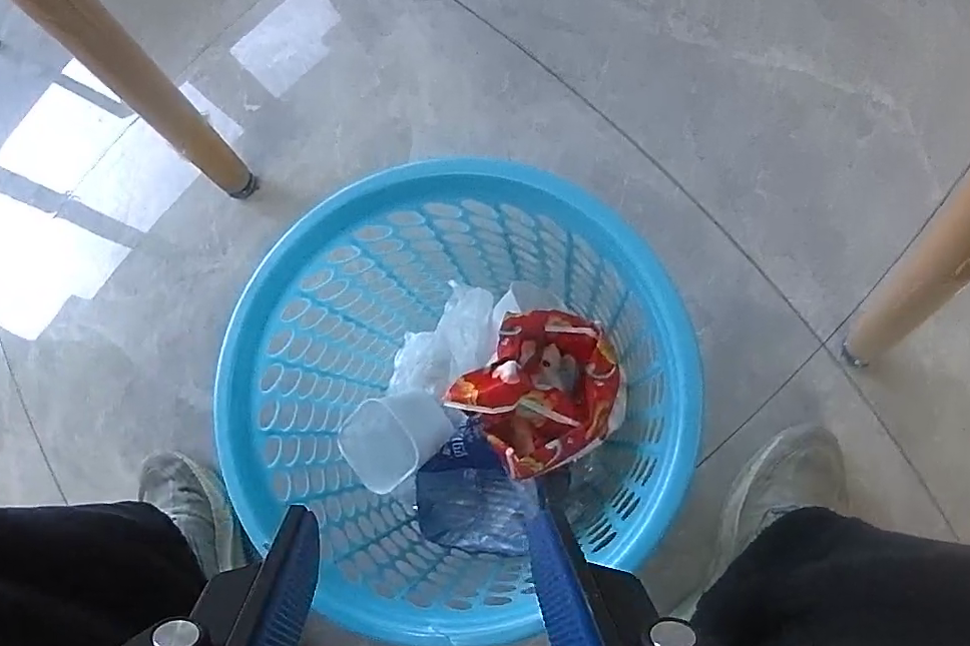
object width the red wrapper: 10 centimetres
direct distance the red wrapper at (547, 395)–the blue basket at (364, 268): 14 centimetres
